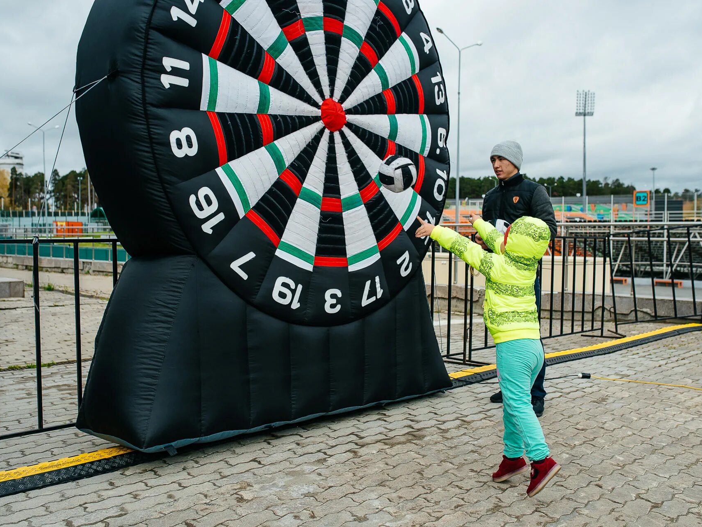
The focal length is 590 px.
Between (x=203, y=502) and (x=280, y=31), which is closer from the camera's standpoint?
(x=203, y=502)

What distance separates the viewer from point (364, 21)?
15.0 feet

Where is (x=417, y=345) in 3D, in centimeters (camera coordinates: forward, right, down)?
(500, 57, 70)

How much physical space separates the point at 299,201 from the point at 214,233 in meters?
0.73

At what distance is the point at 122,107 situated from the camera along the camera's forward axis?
11.2ft

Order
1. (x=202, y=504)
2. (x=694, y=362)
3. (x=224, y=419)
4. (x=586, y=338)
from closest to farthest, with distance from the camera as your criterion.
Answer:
(x=202, y=504), (x=224, y=419), (x=694, y=362), (x=586, y=338)

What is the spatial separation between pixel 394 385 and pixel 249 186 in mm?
2050

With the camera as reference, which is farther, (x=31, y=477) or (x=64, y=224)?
(x=64, y=224)

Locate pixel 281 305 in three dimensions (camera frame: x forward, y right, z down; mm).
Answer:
(4089, -480, 292)

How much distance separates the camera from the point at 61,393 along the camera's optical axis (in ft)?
19.1

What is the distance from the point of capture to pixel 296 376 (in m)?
4.19

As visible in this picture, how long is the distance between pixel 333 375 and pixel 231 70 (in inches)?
88.8

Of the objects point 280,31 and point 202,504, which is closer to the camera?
point 202,504

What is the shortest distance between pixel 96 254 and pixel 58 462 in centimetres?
2133

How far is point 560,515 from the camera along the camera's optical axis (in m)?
3.05

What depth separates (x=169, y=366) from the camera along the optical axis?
356 centimetres

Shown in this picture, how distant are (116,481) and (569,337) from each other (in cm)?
711

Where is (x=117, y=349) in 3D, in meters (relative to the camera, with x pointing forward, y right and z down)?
(3.58, -1.41, 0.52)

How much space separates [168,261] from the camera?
3.68 m

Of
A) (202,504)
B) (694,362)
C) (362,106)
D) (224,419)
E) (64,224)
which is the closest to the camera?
(202,504)

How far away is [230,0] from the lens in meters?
3.73

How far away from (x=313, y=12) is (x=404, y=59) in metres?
1.03

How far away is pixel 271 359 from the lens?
13.3 feet
